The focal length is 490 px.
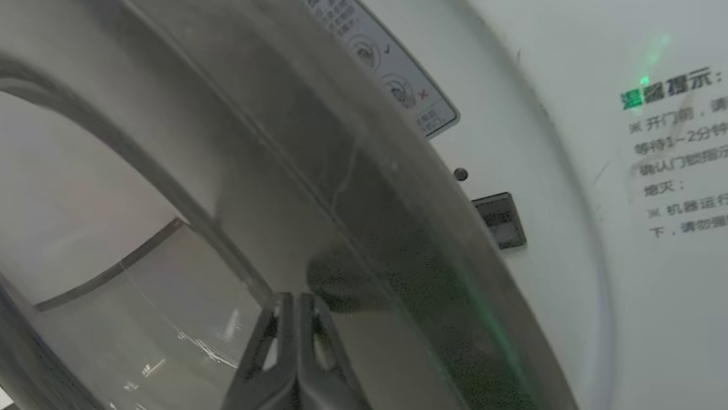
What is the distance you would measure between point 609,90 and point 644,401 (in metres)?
0.089

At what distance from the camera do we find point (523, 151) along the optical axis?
127 millimetres

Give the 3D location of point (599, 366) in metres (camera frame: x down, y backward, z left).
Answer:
(0.046, -0.147, -0.066)

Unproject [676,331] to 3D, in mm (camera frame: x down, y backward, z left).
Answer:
(31, -130, -76)

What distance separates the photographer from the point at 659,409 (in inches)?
5.59

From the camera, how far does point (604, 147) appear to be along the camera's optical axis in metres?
0.116

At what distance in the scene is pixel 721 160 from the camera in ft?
0.361

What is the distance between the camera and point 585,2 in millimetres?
106

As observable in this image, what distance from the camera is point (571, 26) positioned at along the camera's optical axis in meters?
0.109

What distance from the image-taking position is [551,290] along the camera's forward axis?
5.77 inches

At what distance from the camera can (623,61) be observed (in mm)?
108

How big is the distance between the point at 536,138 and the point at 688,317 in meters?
0.057

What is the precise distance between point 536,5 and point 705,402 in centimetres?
11.0

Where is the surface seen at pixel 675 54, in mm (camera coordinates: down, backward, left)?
(-29, -105, -60)

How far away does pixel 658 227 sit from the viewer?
120 millimetres
